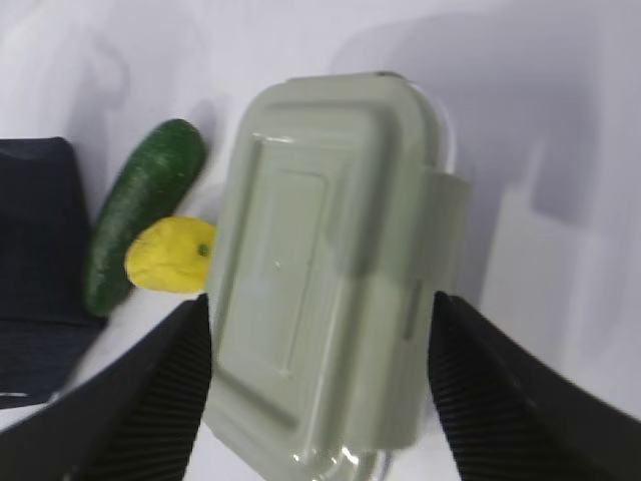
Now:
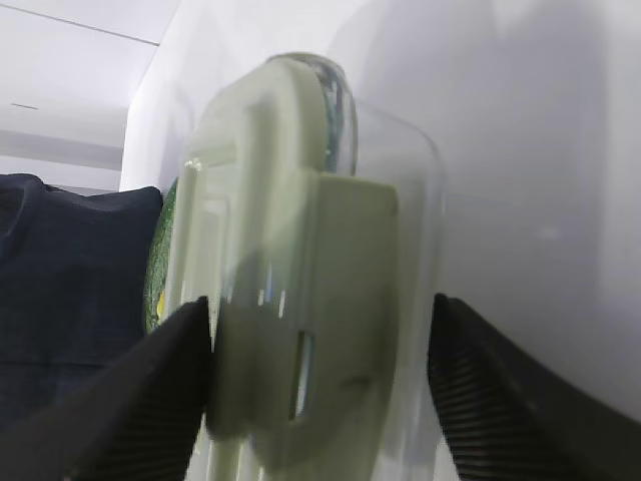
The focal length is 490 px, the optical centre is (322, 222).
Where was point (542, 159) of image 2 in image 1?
[553, 175]
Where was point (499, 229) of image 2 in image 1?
[514, 219]
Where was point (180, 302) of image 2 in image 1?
[239, 260]
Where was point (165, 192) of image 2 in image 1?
[79, 146]
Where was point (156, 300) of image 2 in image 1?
[106, 257]
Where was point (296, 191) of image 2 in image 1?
[419, 181]
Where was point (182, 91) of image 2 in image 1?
[110, 43]
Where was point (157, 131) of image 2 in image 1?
[60, 78]
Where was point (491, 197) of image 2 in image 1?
[509, 196]
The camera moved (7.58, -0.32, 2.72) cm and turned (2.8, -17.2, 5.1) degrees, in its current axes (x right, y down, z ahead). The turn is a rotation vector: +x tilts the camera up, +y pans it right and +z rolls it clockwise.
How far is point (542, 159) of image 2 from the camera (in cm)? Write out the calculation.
In image 1: (553, 175)
Lens distortion: small
With the camera's turn undone = (553, 175) rotated by (-2.8, 17.2, -5.1) degrees = (762, 159)
Disparity in x = 762 - 542 = 220 px
Pixels from centre = 762 - 322 = 440 px
Depth = (focal length × move right - pixels from centre × move ahead) / disparity = (490 × 7.58 - 440 × 2.72) / 220 = (3714.2 - 1196.8) / 220 = 2517.4 / 220 = 11.4 cm
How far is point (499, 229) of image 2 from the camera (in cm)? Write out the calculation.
In image 1: (514, 219)
Lens distortion: small
With the camera's turn undone = (514, 219) rotated by (-2.8, 17.2, -5.1) degrees = (713, 217)
Disparity in x = 713 - 499 = 214 px
Pixels from centre = 713 - 322 = 391 px
Depth = (focal length × move right - pixels from centre × move ahead) / disparity = (490 × 7.58 - 391 × 2.72) / 214 = (3714.2 - 1063.52) / 214 = 2650.68 / 214 = 12.4 cm
